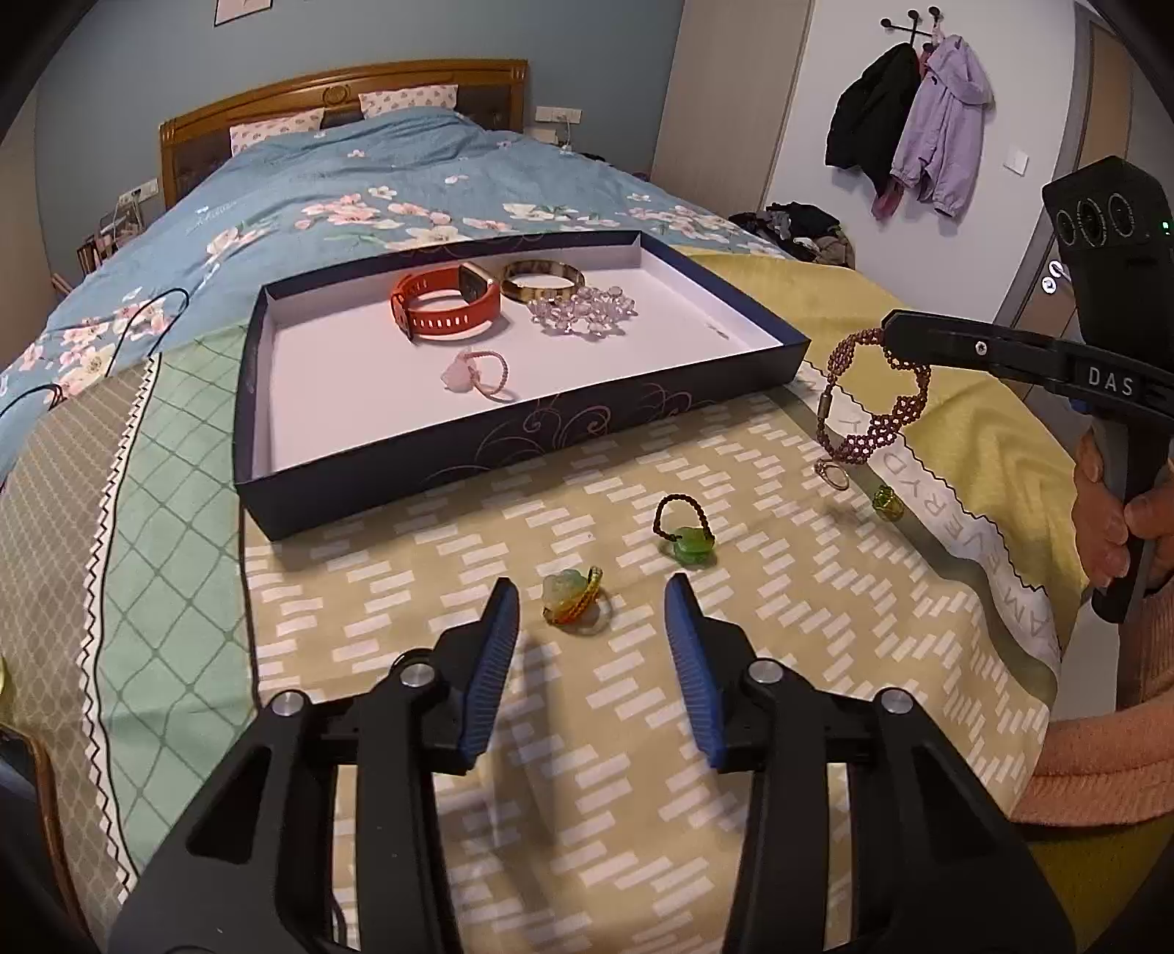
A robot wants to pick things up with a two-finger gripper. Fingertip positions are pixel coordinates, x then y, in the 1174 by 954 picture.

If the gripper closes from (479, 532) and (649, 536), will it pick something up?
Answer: No

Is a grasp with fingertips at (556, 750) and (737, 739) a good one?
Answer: No

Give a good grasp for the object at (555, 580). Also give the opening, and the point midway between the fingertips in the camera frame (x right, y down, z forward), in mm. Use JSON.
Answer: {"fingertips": [[511, 583], [626, 610]], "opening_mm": 39, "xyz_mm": [-8, 40, 143]}

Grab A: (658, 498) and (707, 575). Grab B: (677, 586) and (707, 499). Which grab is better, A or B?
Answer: B

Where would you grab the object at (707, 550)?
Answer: [[653, 573], [701, 500]]

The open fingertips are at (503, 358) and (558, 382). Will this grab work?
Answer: No

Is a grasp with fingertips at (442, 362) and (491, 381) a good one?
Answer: Yes

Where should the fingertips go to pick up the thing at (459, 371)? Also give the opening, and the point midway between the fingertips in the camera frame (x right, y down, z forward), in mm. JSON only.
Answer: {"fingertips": [[437, 363], [484, 388]], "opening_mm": 35, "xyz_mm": [-65, -48, 214]}

